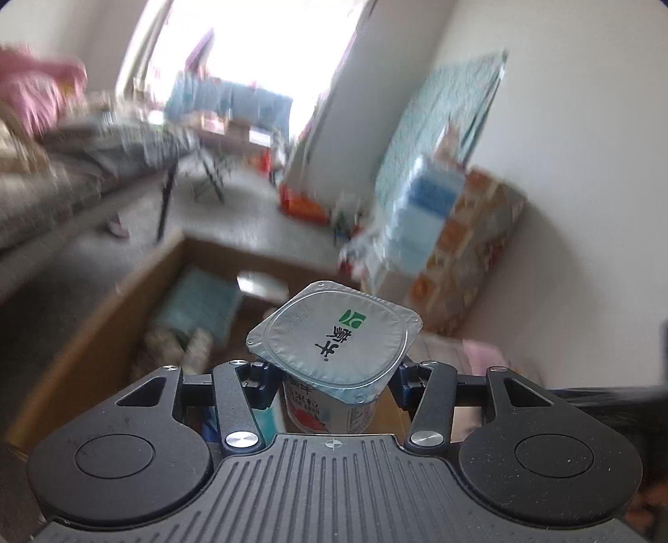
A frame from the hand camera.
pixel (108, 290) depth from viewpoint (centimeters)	90.3
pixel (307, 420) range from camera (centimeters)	12.1
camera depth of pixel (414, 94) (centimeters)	209.1
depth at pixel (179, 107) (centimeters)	309.9
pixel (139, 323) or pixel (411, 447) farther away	pixel (139, 323)
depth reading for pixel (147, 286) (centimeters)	30.4
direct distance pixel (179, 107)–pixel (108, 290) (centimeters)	325.3
